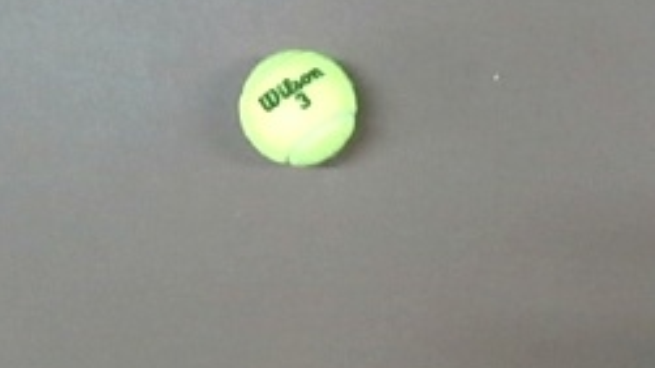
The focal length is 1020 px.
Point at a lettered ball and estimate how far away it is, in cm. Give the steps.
Pixel: (298, 105)
Edge pixels: (238, 109), (358, 109)
Span in the image = 358 - 238 = 120 px
Physical span ~ 6.9 cm
Depth = focal length * physical span / span in the image = 1020 * 6.9 / 120 = 58.6 cm
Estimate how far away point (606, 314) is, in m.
0.64
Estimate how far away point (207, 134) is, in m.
0.64
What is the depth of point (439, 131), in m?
0.64
